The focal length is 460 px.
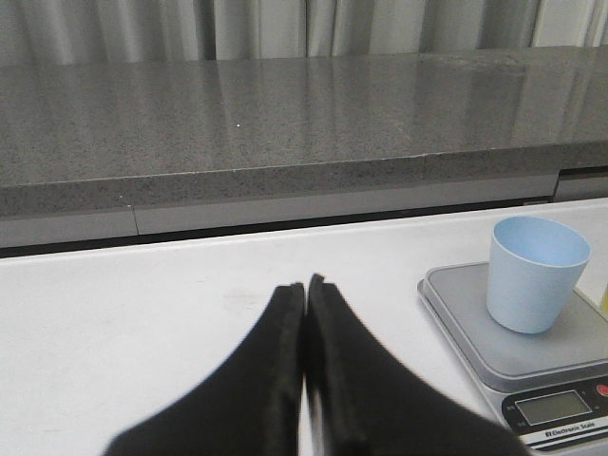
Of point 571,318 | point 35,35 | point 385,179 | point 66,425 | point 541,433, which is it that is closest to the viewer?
point 541,433

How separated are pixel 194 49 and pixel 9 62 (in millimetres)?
406

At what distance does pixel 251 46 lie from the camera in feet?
3.775

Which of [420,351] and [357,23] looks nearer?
[420,351]

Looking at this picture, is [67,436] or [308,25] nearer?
[67,436]

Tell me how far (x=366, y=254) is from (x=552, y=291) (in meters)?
0.238

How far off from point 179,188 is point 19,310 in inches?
8.24

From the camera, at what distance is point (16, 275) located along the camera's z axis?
1.777 ft

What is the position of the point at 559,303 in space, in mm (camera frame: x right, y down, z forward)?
(209, 79, 385)

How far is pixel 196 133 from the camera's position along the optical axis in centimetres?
68.2

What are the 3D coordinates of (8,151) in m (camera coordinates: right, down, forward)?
(-0.387, -0.072, 0.613)

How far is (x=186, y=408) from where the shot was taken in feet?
0.217

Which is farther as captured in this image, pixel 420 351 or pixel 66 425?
pixel 420 351

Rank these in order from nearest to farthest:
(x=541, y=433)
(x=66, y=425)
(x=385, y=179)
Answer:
(x=541, y=433) < (x=66, y=425) < (x=385, y=179)

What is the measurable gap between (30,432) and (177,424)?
15.42 inches

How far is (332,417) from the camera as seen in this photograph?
0.069 meters

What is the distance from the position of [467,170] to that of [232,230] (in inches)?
12.84

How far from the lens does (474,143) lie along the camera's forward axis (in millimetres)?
641

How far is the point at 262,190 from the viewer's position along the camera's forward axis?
58.8 centimetres

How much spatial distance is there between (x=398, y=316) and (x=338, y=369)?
1.383 ft

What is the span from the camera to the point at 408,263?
0.560 metres

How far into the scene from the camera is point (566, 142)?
64.0cm

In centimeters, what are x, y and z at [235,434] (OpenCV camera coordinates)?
(-0.9, 2.9, 6.0)
